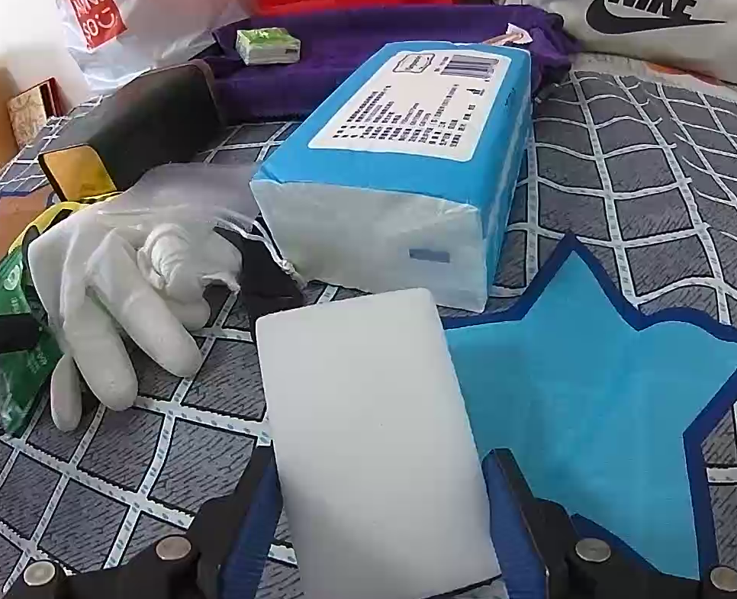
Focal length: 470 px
Tell me if the spot at pixel column 693, row 95 is nearer to the camera than 60cm. True or false?
Answer: true
What depth would a depth sensor at the camera report for the spot at pixel column 375, row 301, in cm? Number only.
Answer: 12.6
If I'm looking through this camera, how far away is the spot at pixel column 651, row 315, in cm? Number only.
Answer: 15.9
Could you work out the distance between the spot at pixel column 149, row 151 and the spot at pixel column 375, row 301, in cm? Number only.
Answer: 23.1
